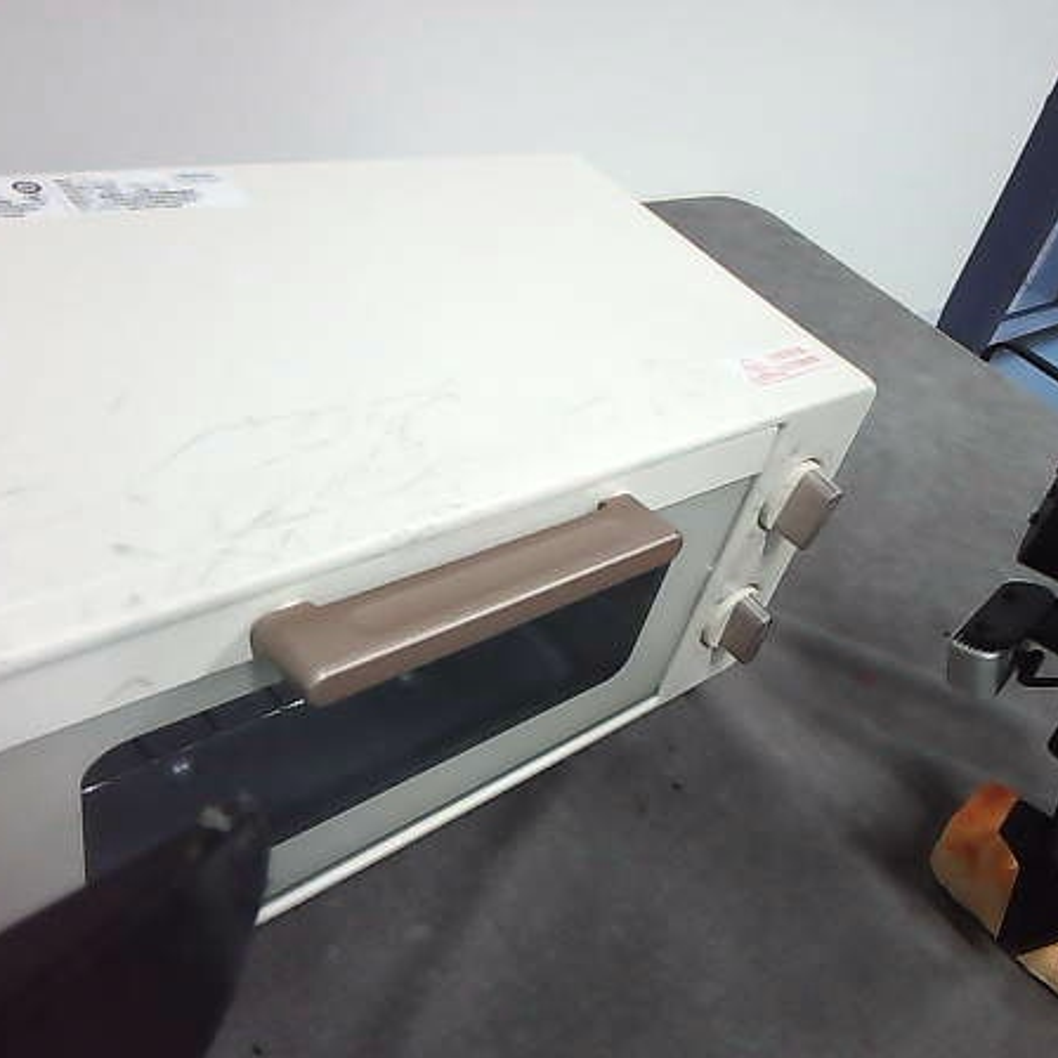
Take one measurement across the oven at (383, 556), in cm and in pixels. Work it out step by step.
True size ~ 28.1 cm
Endpoints: (364, 163), (398, 849)
Size in pixels = sqrt((398 - 364)**2 + (849 - 163)**2) = 687 px
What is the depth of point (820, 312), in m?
0.994
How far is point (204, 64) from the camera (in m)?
0.673
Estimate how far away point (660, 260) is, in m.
0.471
